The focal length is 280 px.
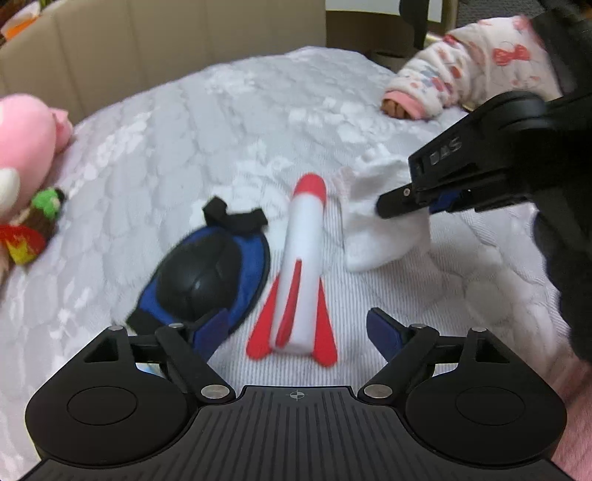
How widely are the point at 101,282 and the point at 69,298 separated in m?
0.045

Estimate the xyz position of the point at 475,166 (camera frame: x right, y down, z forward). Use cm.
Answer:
(7.6, -3.4, 9.7)

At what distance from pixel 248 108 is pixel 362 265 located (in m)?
0.319

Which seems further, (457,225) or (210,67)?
(210,67)

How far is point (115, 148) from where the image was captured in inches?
14.17

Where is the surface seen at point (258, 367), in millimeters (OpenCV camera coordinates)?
(-27, 85, 181)

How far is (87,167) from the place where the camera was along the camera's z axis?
0.338 m

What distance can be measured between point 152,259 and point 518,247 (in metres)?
0.373

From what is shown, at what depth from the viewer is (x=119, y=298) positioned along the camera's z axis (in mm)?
212

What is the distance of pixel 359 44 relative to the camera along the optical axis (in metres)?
1.171

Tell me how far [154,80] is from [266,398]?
0.721 meters

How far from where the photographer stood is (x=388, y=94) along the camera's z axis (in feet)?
1.198

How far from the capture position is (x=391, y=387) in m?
0.061

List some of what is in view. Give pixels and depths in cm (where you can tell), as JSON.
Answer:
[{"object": "pink plush", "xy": [26, 130]}, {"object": "small green-and-red toy", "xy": [33, 222]}, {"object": "red-and-white foam rocket", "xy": [300, 266], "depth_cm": 20.1}, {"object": "white cloth", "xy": [374, 229], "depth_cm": 20.9}, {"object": "quilted white bed cover", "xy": [229, 122], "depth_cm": 37.1}, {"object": "blue-and-black padded guard", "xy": [207, 278], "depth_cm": 20.4}]

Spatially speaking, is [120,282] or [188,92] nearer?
[120,282]

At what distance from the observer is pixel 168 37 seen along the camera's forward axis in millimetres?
463

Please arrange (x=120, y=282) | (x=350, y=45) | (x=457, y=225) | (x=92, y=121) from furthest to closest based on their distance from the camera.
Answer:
1. (x=350, y=45)
2. (x=92, y=121)
3. (x=457, y=225)
4. (x=120, y=282)

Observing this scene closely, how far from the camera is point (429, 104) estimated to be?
348 mm
